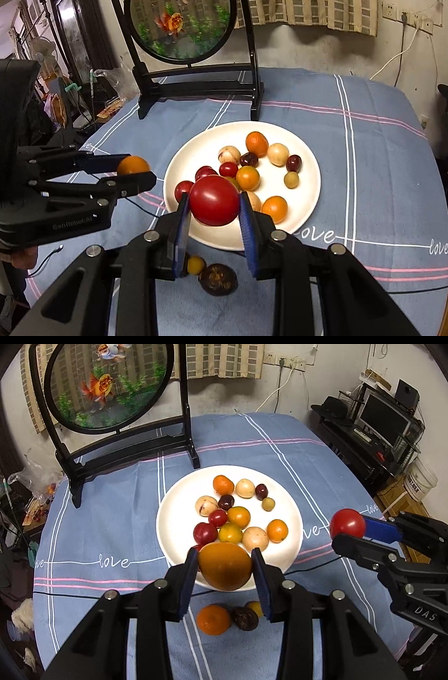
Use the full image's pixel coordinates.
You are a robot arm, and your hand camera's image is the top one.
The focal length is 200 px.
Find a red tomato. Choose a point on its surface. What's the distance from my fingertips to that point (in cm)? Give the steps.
Where the fingertips would meet: at (217, 202), depth ≈ 12.9 cm
Red tomato: at (214, 200), depth ≈ 10.6 cm
Ahead = object depth - fingertip depth = 10.6 - 12.9 = -2.3 cm
Right of the fingertips ≈ -0.2 cm
Down from the fingertips ≈ -0.8 cm
Total distance = √(ahead² + right² + down²) = √((-2.3)² + (-0.2)² + (-0.8)²) = 2.4 cm
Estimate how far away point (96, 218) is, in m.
0.095
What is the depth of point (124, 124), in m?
0.557
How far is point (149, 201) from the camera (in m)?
0.344
